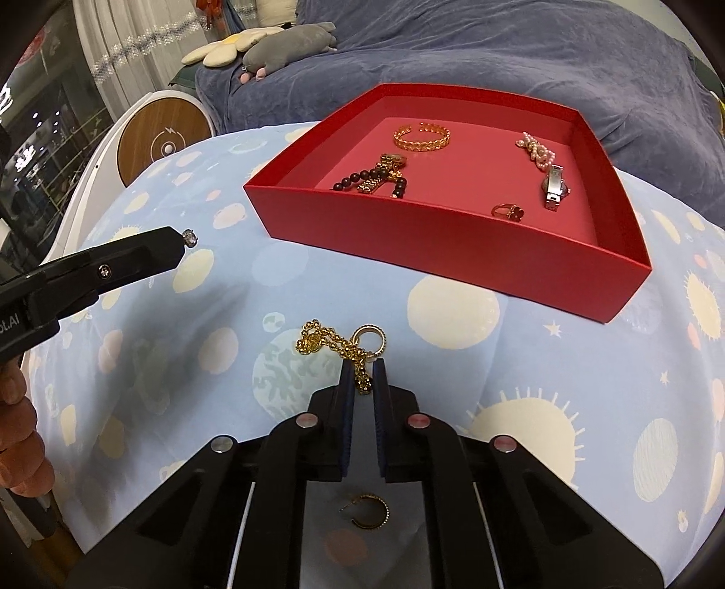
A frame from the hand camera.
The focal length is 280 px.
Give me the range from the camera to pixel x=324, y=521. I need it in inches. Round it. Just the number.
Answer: 4
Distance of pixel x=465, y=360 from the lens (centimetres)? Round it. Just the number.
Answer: 12
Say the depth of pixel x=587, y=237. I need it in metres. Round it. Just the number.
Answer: 0.15
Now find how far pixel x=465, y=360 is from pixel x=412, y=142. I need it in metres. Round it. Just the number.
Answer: 0.21
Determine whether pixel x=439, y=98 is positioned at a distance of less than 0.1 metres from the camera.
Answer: no
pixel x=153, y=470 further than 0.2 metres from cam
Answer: no
